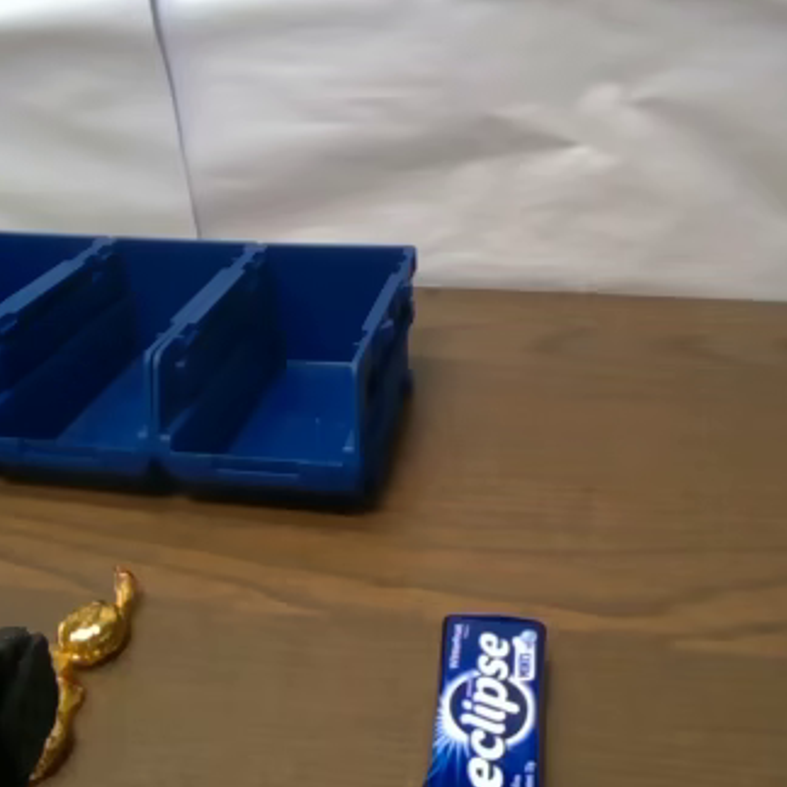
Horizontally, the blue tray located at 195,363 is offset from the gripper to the left.
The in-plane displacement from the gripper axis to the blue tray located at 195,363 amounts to 0.13 metres to the left and 0.10 metres down.
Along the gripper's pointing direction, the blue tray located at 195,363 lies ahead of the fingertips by 0.28 metres.
